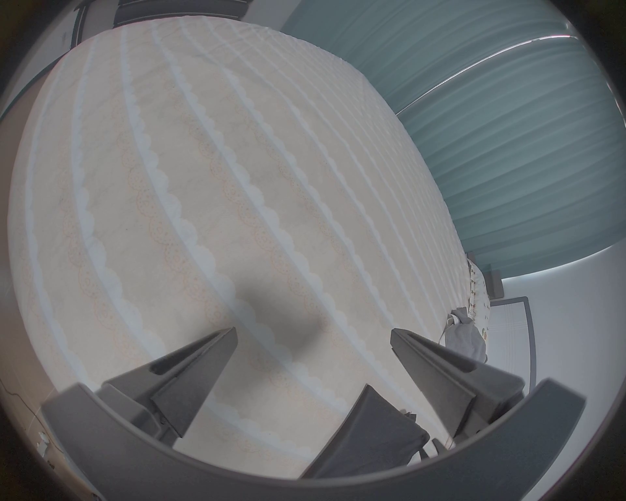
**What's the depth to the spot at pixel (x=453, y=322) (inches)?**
Maybe 16.9 in.

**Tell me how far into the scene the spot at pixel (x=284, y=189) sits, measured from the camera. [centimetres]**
19.2 cm, roughly.

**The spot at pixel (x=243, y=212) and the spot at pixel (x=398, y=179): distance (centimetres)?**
43.8 cm

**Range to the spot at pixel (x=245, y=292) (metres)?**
Depth: 0.144 m.

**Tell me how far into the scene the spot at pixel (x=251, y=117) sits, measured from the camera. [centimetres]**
Depth: 18.9 cm.

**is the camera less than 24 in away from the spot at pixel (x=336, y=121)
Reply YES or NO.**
YES

